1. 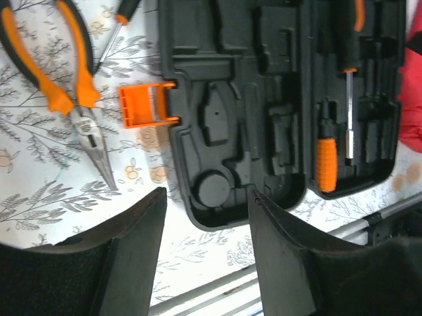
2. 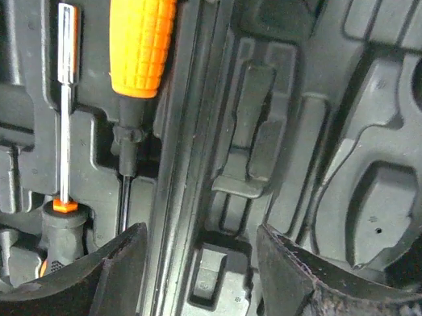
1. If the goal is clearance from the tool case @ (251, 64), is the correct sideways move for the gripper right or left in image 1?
left
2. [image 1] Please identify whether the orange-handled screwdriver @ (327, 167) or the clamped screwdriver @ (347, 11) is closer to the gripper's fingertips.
orange-handled screwdriver
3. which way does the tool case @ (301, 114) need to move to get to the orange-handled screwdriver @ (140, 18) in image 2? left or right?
left
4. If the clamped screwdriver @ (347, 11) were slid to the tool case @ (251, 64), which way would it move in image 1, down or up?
down
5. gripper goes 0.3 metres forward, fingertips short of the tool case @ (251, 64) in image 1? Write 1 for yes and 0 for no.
0
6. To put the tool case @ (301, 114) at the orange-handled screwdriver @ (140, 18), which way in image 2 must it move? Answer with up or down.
up
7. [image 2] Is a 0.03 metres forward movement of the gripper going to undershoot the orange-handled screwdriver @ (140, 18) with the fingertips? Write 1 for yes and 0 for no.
1
